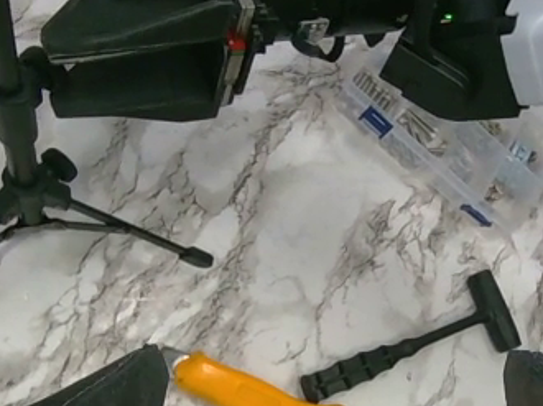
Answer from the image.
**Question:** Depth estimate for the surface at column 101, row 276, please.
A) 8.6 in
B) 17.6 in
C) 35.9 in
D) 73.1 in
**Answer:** B) 17.6 in

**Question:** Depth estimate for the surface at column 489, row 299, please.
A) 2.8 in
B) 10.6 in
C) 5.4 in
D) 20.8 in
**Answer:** D) 20.8 in

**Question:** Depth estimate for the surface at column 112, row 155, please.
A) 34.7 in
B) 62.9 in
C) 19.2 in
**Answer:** C) 19.2 in

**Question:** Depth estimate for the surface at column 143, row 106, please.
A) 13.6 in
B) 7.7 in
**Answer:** A) 13.6 in

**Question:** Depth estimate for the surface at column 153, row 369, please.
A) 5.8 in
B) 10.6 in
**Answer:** A) 5.8 in

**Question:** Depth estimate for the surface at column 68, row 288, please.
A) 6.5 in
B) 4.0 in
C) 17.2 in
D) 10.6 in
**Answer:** C) 17.2 in

